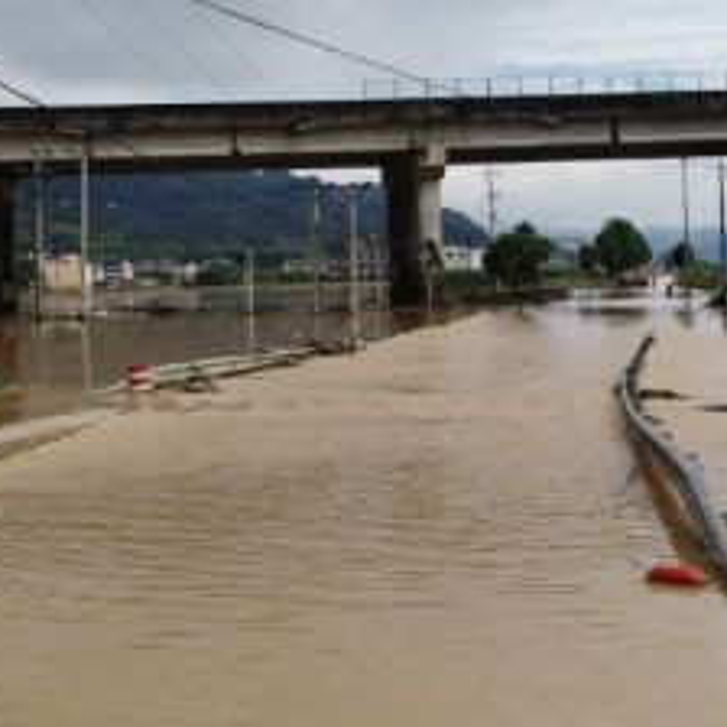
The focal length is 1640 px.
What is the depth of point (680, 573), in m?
9.422
